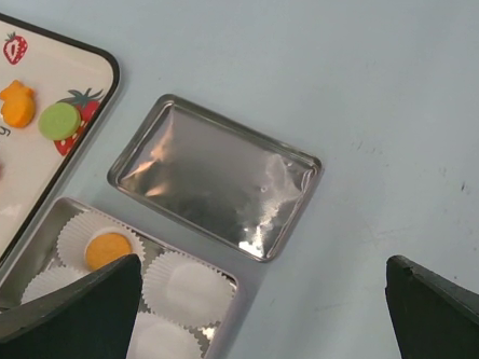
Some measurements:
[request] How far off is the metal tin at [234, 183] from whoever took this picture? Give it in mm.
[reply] approx. 421 millimeters
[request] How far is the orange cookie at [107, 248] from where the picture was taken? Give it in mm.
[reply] approx. 399 millimeters
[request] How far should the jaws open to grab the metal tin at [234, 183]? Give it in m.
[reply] approx. 0.117 meters
